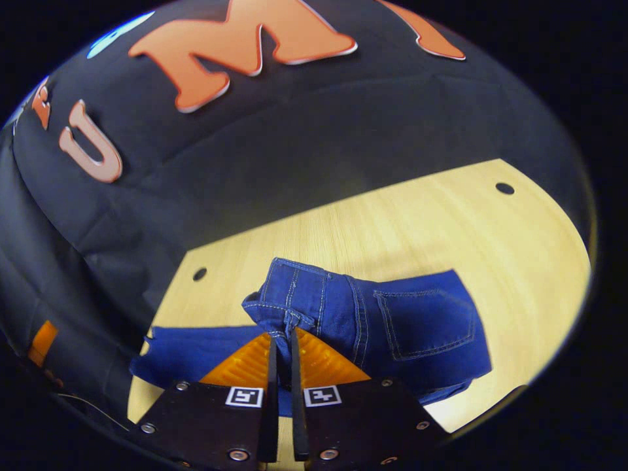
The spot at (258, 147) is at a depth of 34 cm.
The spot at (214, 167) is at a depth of 36 cm.
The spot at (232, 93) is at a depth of 24 cm.
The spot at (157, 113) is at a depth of 23 cm.
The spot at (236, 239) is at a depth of 56 cm.
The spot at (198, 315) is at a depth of 36 cm.
